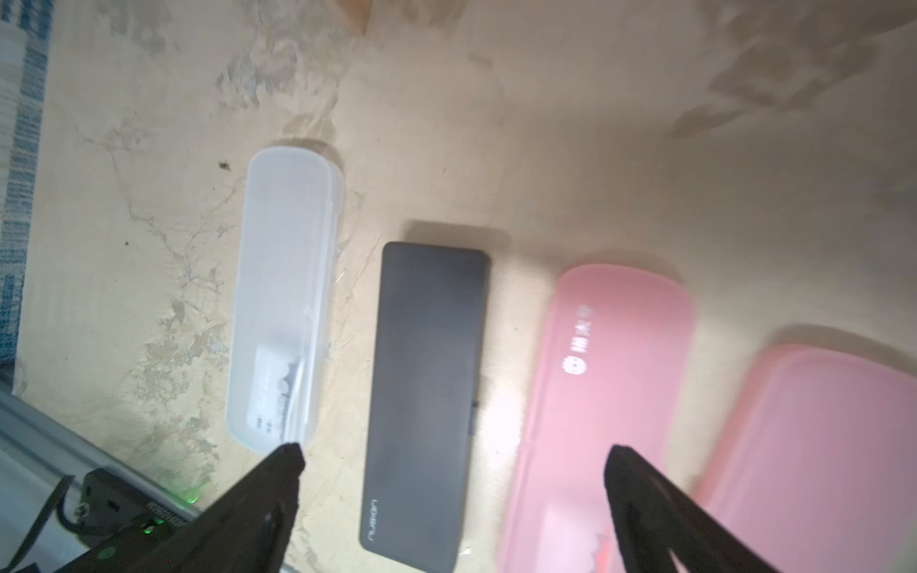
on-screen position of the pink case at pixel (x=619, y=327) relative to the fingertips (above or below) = above
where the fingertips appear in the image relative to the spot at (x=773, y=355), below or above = below
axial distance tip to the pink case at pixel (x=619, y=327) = 8.8cm
